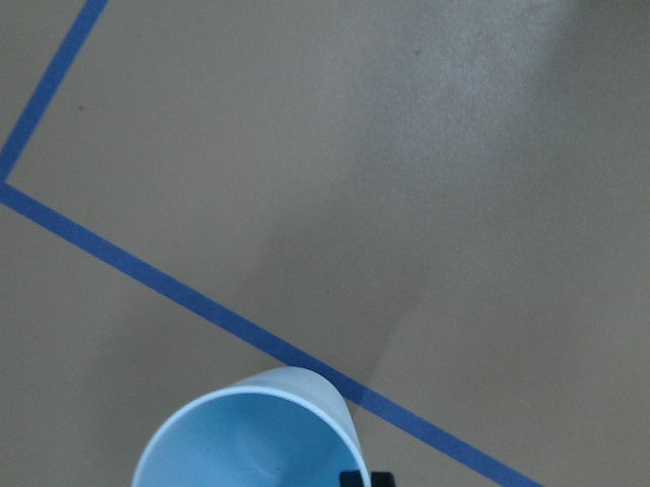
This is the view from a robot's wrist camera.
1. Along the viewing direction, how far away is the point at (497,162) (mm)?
231 mm
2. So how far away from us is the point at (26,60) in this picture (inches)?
9.2 in
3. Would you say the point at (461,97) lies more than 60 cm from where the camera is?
no
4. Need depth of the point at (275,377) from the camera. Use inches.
7.7 in
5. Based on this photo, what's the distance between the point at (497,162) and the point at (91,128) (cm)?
20.2 cm
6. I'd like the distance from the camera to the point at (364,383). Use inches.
9.1 in
